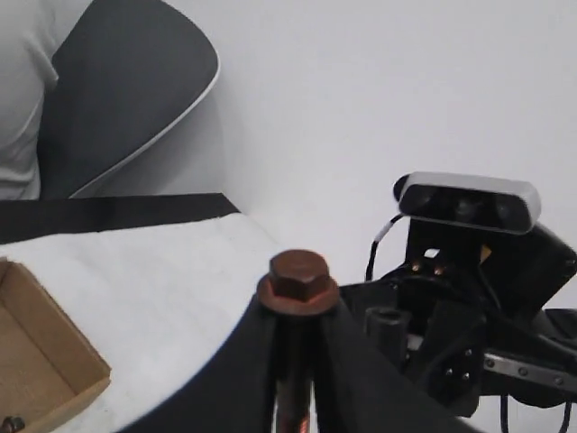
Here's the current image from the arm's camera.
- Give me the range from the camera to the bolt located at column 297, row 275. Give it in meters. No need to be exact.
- 0.10 meters
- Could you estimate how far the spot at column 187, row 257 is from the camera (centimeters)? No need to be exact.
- 67 centimeters
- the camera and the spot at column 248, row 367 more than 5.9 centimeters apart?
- yes
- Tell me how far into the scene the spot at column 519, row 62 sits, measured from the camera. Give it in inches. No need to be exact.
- 24 inches
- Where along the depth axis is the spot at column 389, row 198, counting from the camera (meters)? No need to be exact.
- 0.74 meters
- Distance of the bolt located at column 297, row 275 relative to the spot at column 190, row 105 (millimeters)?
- 709 millimeters
